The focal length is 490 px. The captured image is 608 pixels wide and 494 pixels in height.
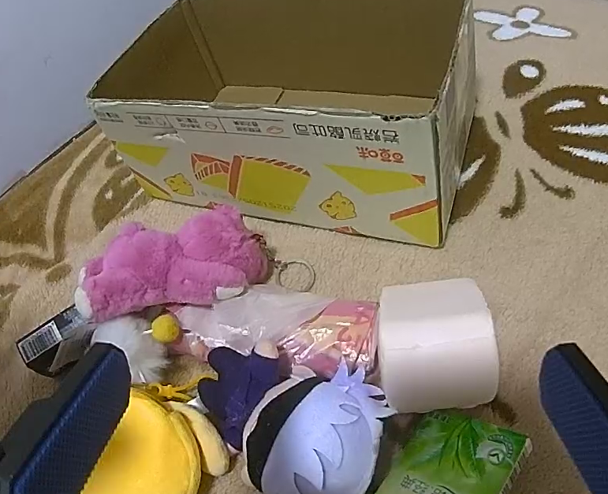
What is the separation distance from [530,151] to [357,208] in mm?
144

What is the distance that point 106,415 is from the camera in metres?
0.10

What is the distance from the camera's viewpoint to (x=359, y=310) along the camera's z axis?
0.27 m

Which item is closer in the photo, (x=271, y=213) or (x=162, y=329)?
(x=162, y=329)

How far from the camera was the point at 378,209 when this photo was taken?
0.928 feet

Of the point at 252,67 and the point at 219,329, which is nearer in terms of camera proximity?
the point at 219,329

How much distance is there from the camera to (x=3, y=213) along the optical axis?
1.462 feet

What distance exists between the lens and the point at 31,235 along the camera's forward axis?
0.42 metres

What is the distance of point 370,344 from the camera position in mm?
254

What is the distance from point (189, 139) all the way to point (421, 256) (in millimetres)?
163

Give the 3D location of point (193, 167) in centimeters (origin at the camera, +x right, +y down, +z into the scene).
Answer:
(-7.5, -5.3, 32.2)

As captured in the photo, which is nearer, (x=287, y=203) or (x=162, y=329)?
(x=162, y=329)

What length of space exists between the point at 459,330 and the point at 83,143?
17.86 inches

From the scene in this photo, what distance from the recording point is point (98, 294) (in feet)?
0.84

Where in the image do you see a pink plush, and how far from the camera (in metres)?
(172, 268), 0.272 metres

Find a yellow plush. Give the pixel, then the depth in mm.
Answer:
[148, 465], 217 mm

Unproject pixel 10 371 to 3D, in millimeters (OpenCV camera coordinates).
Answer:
(-222, 98, 311)

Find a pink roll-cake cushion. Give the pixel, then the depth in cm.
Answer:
(440, 343), 19.5 cm

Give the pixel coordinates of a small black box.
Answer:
(50, 339)

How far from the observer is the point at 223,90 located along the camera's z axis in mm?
446

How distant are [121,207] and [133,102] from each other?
0.15 m

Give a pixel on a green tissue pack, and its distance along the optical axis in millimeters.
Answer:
[440, 488], 187 millimeters
